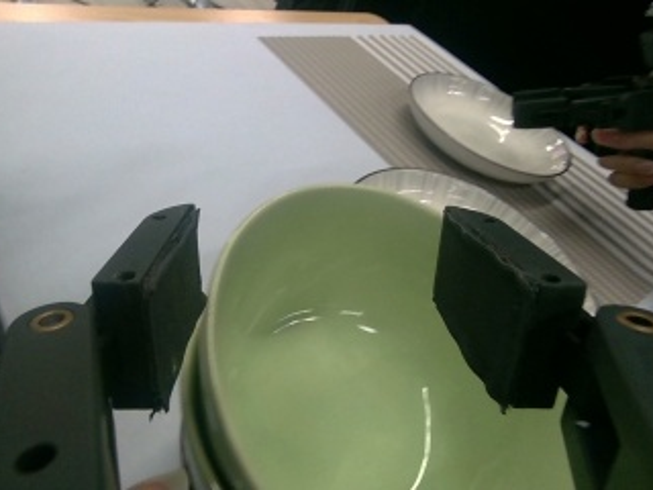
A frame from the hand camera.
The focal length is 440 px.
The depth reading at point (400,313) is 197 mm.
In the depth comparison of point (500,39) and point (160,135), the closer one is point (160,135).
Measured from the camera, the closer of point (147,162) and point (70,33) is point (147,162).
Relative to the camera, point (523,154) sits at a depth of 499 mm.
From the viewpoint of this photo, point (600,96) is 406 mm away.
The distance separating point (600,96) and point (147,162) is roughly 388 mm.
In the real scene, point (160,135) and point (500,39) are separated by 1367 mm, point to point.
